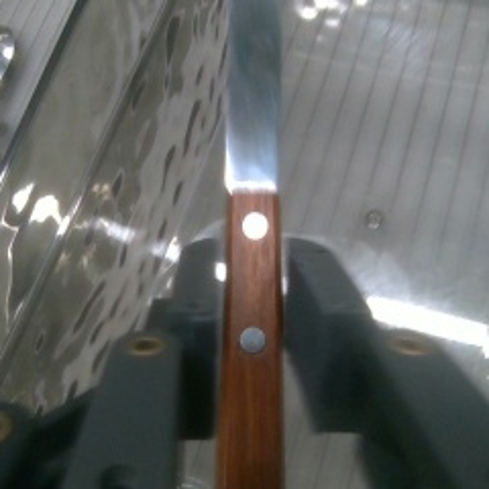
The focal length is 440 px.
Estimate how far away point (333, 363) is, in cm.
7.2
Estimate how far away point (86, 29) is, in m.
0.14
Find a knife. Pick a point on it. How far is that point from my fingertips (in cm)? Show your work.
Where the fingertips would meet: pixel (246, 270), depth ≈ 11.2 cm
Knife: pixel (251, 265), depth ≈ 8.5 cm
Ahead = object depth − fingertip depth = 8.5 − 11.2 = -2.7 cm
Right of the fingertips ≈ -0.1 cm
Down from the fingertips ≈ -0.2 cm
Distance = √(ahead² + right² + down²) = √((-2.7)² + (-0.1)² + (-0.2)²) = 2.7 cm
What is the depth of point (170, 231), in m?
0.18
